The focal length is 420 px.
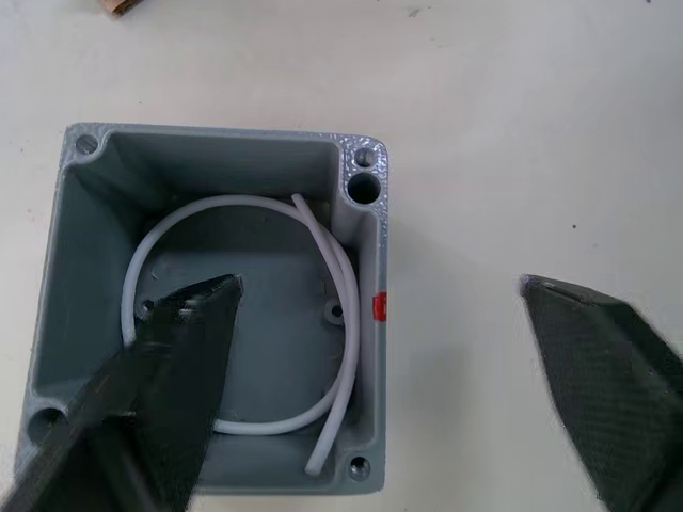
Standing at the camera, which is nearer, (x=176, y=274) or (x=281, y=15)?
(x=176, y=274)

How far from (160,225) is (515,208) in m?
0.108

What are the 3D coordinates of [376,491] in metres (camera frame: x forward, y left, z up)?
(0.085, -0.007, -0.048)

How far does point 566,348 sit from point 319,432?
0.062 meters

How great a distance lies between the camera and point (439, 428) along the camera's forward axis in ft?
0.392

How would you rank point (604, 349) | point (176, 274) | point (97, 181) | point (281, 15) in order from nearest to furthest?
point (604, 349), point (97, 181), point (176, 274), point (281, 15)

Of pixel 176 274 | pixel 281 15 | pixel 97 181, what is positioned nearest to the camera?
pixel 97 181

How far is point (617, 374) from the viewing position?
66mm

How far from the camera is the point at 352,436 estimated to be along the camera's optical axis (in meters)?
0.093

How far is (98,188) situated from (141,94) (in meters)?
0.061

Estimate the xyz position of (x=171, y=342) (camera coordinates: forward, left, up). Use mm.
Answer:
(67, 28, -14)

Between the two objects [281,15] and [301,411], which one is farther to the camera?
[281,15]

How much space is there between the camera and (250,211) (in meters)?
0.118

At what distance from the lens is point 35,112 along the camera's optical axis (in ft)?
0.448

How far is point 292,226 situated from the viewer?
0.395 ft

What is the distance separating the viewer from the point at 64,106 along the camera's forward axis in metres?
0.137

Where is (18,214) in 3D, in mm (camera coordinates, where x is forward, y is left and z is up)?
(132, 103, 12)

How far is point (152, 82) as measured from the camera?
14.0 centimetres

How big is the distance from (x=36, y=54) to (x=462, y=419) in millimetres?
180

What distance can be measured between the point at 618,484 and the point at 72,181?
115 mm

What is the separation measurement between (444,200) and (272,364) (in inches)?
2.90

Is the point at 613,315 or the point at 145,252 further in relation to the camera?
the point at 145,252

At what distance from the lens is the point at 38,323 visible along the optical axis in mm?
80
